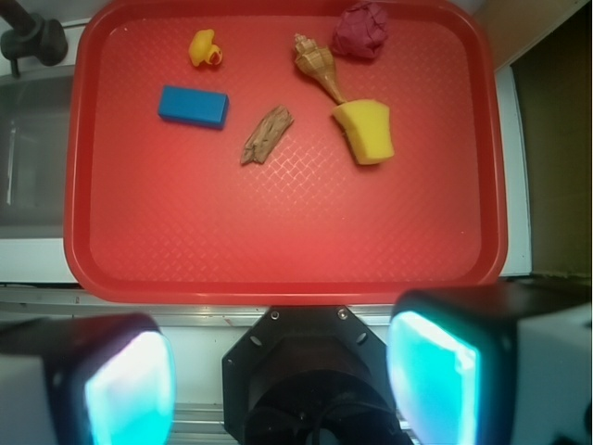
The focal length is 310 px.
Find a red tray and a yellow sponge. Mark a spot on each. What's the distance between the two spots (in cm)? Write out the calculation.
Red tray: pixel (286, 270), depth ≈ 28.0 cm
Yellow sponge: pixel (365, 131), depth ≈ 25.9 cm
Difference across the image ≈ 13.8 cm
Depth difference = 28.0 − 25.9 = 2.1 cm
Straight-line distance = √(difference across the image² + depth difference²) = √(13.8² + 2.1²) = 14.0 cm
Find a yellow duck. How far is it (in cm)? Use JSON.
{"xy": [205, 48], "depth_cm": 27.2}
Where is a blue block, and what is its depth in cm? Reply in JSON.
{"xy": [193, 106], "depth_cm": 27.6}
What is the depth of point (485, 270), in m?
0.276
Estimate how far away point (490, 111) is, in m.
0.284
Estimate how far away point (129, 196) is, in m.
0.282
